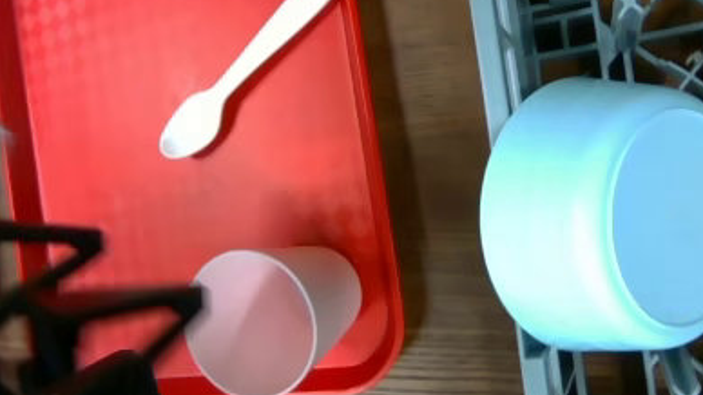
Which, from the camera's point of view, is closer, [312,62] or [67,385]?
[67,385]

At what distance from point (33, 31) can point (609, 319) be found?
46.2cm

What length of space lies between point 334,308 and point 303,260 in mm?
31

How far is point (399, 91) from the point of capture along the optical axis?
0.352 metres

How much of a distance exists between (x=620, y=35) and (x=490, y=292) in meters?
0.161

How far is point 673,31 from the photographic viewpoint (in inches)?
10.72

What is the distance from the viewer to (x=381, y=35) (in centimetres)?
35.5

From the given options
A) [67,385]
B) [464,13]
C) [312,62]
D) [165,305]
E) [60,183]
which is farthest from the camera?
[60,183]

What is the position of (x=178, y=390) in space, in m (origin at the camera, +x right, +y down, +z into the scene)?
(-0.115, 0.130, 0.423)

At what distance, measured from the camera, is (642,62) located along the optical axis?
0.930 ft

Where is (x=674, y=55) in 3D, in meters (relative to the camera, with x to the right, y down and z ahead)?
(0.166, -0.073, 0.278)

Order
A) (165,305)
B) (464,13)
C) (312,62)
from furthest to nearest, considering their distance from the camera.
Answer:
(312,62)
(464,13)
(165,305)

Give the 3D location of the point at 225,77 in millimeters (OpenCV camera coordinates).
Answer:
(-79, -78, 388)

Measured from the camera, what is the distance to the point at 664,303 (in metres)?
0.197

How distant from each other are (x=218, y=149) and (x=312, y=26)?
105 mm

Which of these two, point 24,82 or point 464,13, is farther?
point 24,82

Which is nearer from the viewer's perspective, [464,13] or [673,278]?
[673,278]

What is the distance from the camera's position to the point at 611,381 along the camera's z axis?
308 millimetres

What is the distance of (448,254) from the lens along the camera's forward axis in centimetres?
34.6

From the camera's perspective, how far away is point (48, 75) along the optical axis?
0.469 m

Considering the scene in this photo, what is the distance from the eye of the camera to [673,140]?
199 mm

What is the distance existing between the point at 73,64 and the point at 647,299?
426 mm

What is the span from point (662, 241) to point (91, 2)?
42.0 cm
